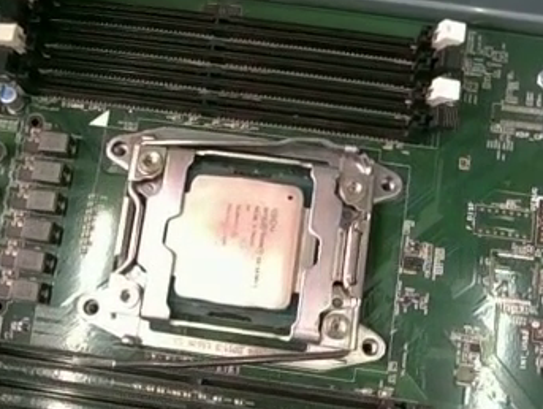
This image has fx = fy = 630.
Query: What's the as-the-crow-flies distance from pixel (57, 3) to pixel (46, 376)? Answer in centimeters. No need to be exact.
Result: approx. 13 centimetres
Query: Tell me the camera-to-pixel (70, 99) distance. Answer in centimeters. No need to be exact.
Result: approx. 23 centimetres
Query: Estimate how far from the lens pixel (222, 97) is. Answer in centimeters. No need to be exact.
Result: approx. 22 centimetres
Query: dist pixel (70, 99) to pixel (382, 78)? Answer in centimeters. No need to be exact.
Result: approx. 11 centimetres
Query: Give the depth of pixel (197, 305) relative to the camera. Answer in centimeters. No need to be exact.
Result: approx. 20 centimetres
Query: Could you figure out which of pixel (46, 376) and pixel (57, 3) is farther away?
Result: pixel (57, 3)
